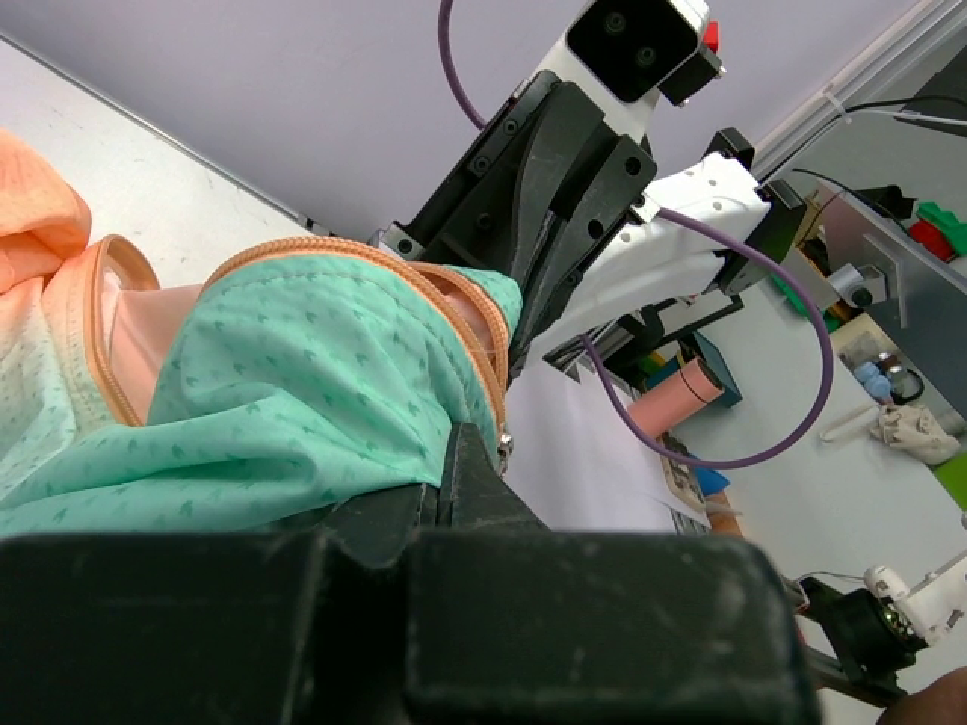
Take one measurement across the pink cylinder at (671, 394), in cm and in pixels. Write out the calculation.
Actual size ~ 6.2 cm
Endpoints: (662, 380), (686, 415)
Size in the image = sqrt((686 - 662)**2 + (415 - 380)**2) = 42 px
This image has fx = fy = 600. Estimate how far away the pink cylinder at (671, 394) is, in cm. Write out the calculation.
Depth = focal length * actual size / size in the image = 600 * 6.2 / 42 = 88.6 cm
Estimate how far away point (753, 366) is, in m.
2.630
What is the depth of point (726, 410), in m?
2.625
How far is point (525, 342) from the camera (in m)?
0.189
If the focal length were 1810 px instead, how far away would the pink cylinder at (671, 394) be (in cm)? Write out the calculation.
Depth = focal length * actual size / size in the image = 1810 * 6.2 / 42 = 267.2 cm
